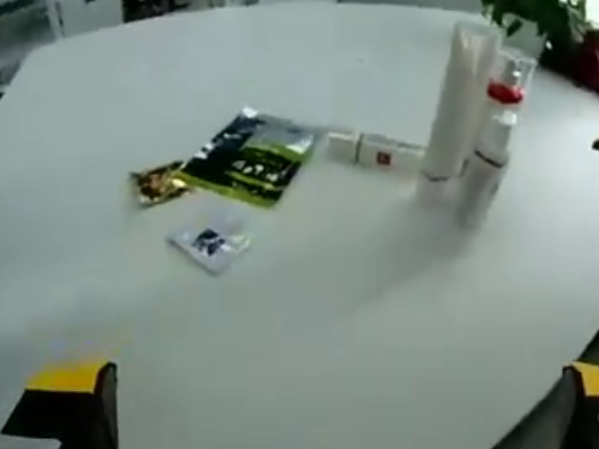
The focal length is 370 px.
The point at (213, 390) lies at roughly 22.3 cm from the camera.
In this image, the depth of the point at (439, 266) is roughly 30.6 cm.
The point at (201, 189) appears at a camera distance of 36.6 cm.
Relative to the point at (482, 392), the point at (172, 21) is further back by 64.7 cm.
The estimated distance from the point at (482, 392) to the point at (147, 236) is 30.2 cm.
The point at (147, 236) is at a depth of 31.6 cm.
The point at (337, 224) appears at a camera distance of 33.9 cm.
